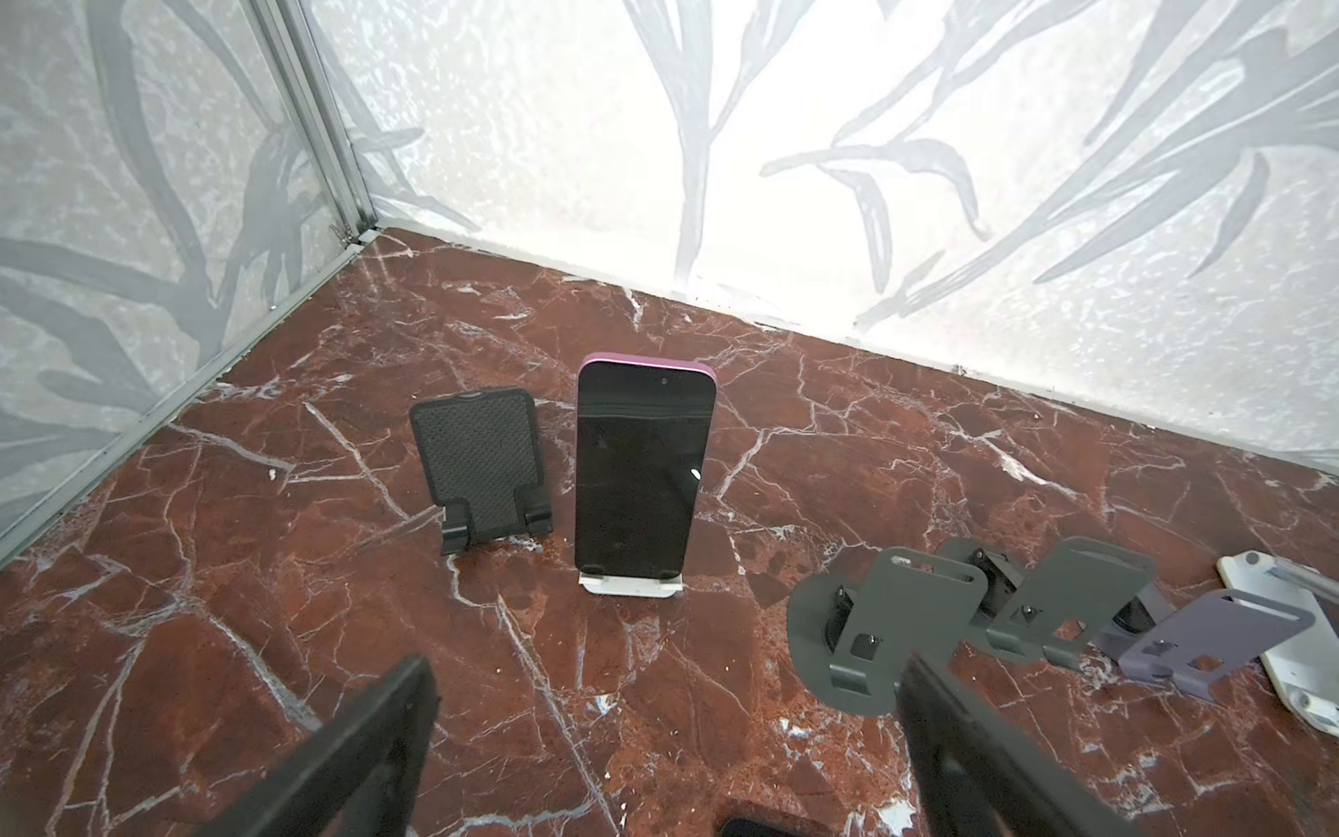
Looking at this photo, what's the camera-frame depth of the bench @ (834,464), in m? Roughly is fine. Close to 0.40 m.
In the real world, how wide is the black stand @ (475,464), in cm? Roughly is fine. Around 7 cm, I'd say.
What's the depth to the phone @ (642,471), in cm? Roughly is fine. Depth: 26 cm.
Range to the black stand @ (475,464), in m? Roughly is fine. 0.29 m, roughly.
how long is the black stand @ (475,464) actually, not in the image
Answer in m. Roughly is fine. Around 0.10 m long.
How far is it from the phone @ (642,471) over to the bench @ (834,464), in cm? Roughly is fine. Somewhere around 21 cm.
